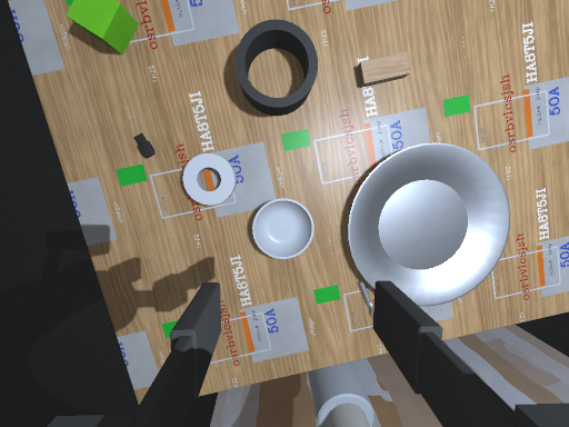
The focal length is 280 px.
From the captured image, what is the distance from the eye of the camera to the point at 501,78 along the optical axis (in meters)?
0.389

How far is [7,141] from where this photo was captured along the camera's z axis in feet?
3.702

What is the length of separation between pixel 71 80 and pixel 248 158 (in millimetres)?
250

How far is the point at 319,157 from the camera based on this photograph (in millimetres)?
392

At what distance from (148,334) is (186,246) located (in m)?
0.148

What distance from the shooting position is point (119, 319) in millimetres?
410

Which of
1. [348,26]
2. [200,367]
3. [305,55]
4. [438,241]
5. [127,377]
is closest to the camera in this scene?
[200,367]

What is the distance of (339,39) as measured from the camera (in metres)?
0.372

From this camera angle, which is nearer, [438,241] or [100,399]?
[438,241]

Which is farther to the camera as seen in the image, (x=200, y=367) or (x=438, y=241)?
(x=438, y=241)

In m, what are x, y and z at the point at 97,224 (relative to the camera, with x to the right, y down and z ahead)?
(-0.264, 0.015, 0.390)

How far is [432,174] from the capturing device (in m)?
0.396

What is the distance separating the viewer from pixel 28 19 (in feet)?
1.154

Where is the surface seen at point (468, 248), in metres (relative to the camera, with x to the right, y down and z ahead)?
(0.275, 0.052, 0.413)

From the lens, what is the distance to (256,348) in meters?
0.426

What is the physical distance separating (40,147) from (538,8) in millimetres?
1550

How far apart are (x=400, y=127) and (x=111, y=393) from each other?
5.390 ft
